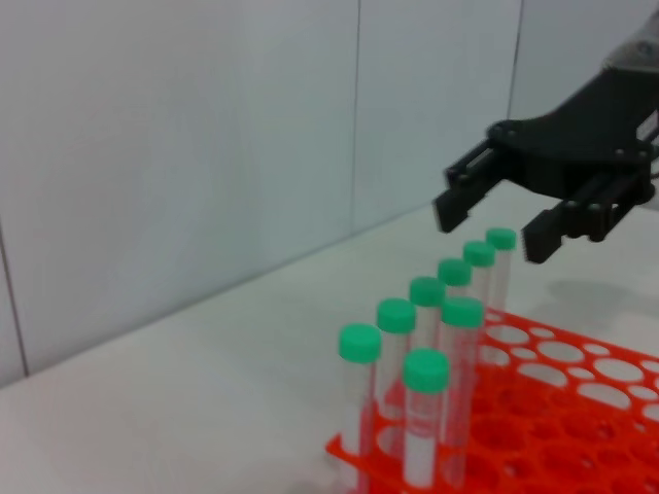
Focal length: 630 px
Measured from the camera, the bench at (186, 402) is 448 millimetres away.
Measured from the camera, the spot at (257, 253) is 641 millimetres away.
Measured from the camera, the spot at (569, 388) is 380 millimetres away.
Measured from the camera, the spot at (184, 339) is 527 millimetres away.
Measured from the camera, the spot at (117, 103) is 482 millimetres away.
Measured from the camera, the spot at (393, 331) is 327 millimetres away.
